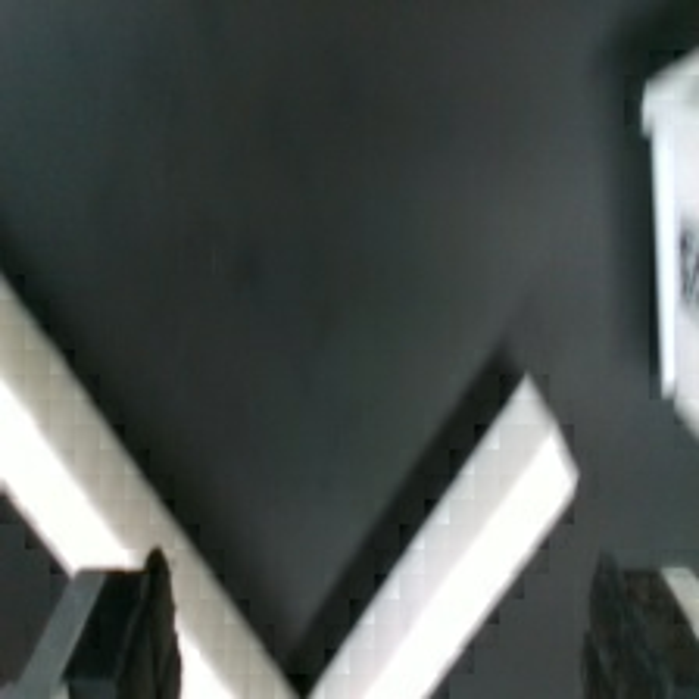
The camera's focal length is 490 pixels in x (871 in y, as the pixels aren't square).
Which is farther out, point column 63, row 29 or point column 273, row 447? My answer is point column 273, row 447.
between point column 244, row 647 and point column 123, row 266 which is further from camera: Farther: point column 244, row 647
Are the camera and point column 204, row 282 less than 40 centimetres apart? yes
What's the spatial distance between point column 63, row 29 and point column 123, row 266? 5.6 centimetres
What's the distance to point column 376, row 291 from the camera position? Around 22.7 centimetres.
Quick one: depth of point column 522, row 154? 22.0 centimetres.
